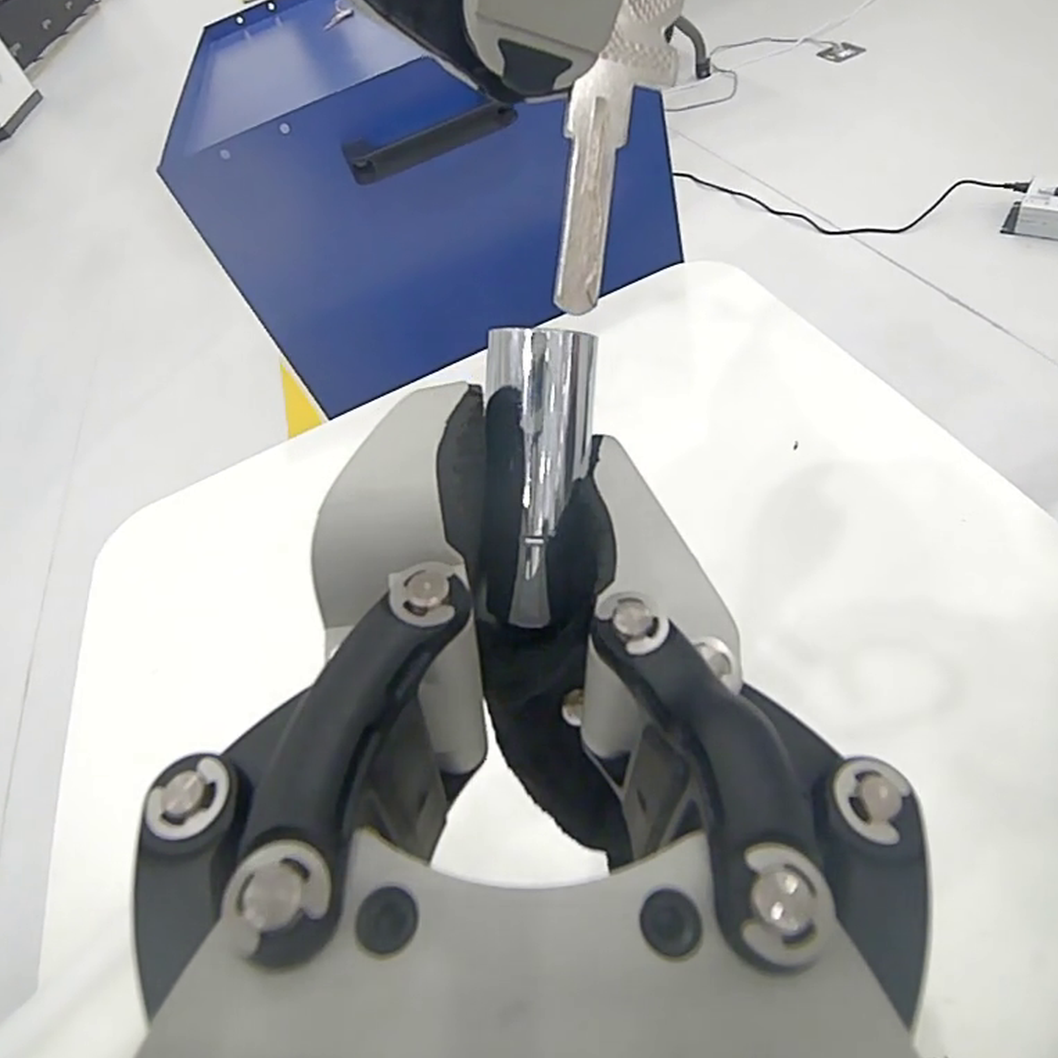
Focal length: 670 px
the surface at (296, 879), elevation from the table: 28.1 centimeters
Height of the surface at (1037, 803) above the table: 0.0 centimeters
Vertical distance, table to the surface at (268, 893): 28.1 centimeters
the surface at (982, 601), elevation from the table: 0.0 centimeters
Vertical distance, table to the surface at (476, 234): 7.1 centimeters
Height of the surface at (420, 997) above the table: 27.7 centimeters
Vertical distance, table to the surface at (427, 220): 9.9 centimeters
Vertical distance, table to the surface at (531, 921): 27.4 centimeters
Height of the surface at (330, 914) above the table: 27.9 centimeters
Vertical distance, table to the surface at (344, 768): 27.9 centimeters
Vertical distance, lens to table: 34.5 centimeters
